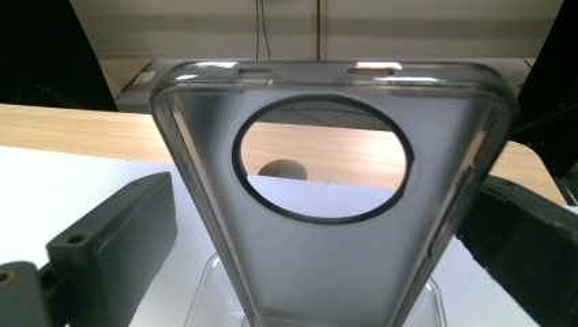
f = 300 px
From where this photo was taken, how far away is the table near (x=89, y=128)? Around 38 cm.
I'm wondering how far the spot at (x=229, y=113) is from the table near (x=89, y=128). Around 40 cm.
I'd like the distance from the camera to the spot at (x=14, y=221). Around 25 cm.
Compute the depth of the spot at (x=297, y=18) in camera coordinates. Around 123 cm.
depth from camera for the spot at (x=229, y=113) Around 6 cm.
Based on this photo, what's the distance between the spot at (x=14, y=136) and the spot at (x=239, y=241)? Around 43 cm.
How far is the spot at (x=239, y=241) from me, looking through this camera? Around 12 cm.
